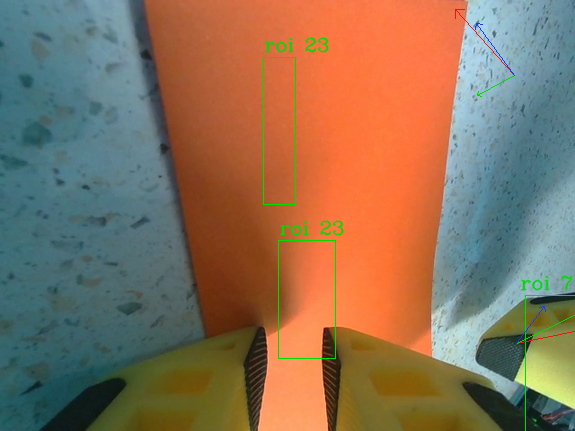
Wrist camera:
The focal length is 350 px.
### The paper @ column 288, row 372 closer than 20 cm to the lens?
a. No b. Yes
b

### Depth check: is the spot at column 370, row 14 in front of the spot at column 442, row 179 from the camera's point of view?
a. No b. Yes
b

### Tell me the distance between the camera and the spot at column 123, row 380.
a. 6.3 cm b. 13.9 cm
a

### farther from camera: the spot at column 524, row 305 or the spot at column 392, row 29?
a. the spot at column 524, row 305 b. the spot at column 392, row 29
a

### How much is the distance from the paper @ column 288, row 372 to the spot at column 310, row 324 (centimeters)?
1.6 cm.

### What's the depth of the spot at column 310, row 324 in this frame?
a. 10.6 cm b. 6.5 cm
a

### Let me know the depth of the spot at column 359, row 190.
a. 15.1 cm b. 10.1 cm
b

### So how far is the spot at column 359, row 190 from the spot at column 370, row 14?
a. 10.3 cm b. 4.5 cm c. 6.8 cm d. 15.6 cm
b

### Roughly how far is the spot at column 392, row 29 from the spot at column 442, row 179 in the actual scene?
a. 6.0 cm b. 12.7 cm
a

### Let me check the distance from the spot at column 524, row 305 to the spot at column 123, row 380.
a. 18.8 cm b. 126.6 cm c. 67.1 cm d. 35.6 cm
a

